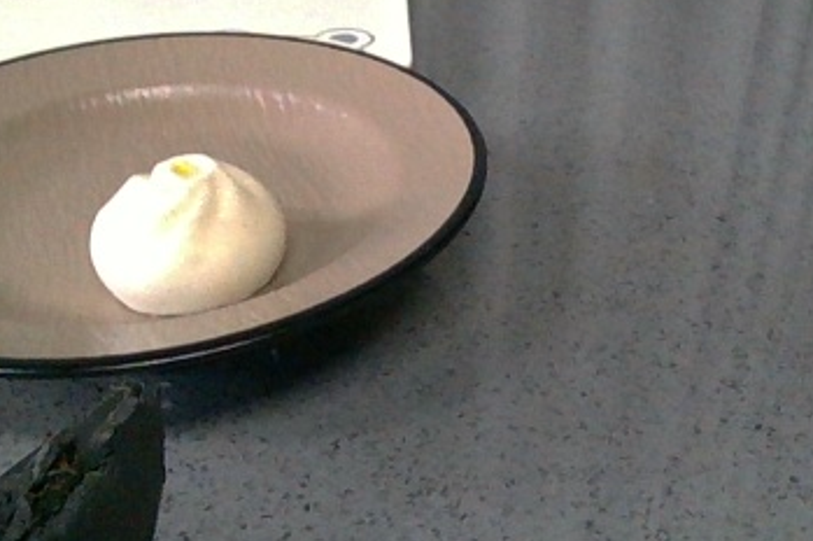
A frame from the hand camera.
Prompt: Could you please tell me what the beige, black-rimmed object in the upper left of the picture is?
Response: A plate

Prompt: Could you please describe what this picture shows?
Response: A cream-white bun with a pinched top sits on a beige plate with a black rim, on a grey speckled surface, with part of a dark gripper at the lower left.

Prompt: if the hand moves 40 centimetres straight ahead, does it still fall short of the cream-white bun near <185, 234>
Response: no

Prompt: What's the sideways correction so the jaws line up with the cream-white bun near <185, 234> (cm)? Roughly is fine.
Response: left by 8

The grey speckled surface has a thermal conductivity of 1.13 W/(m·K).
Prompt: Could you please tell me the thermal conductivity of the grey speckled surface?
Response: 1.13 W/(m·K)

